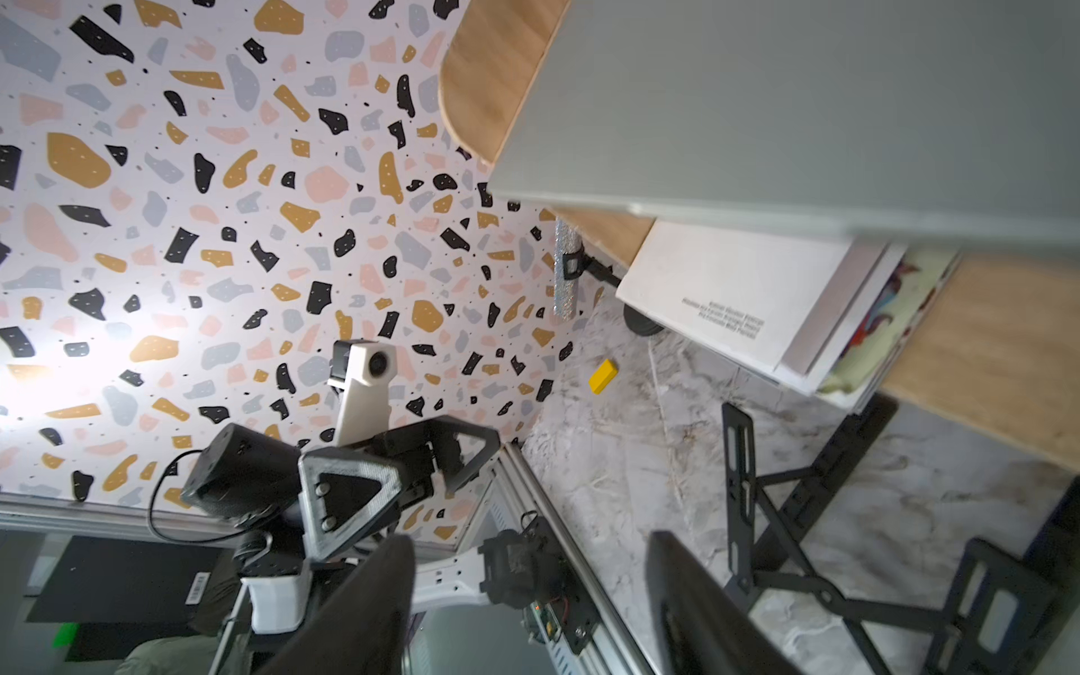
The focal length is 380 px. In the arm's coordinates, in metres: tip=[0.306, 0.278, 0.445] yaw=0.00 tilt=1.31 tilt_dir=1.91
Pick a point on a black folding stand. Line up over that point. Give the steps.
Black folding stand: at (973, 643)
Where the gripper would land: (911, 627)
Gap right in the picture ≈ 0.030 m
Gap up in the picture ≈ -0.009 m
Picture right, in the arm's axes = (cos(yaw), sin(yaw)) = (cos(0.00), sin(0.00)) = (1.000, 0.000)
Picture up, in the arm's axes = (-sin(yaw), cos(yaw)) = (0.000, 1.000)
Move = gap right × picture right + gap up × picture up = 0.030 × (1.000, 0.000) + (-0.009) × (0.000, 1.000) = (0.030, -0.009) m
New position = tip + move = (0.306, 0.278) + (0.030, -0.009) = (0.336, 0.269) m
Distance to move = √(0.030² + (-0.009)²) = 0.031 m
Already lined up (within 0.02 m)? 0.031 ≥ 0.02, so no
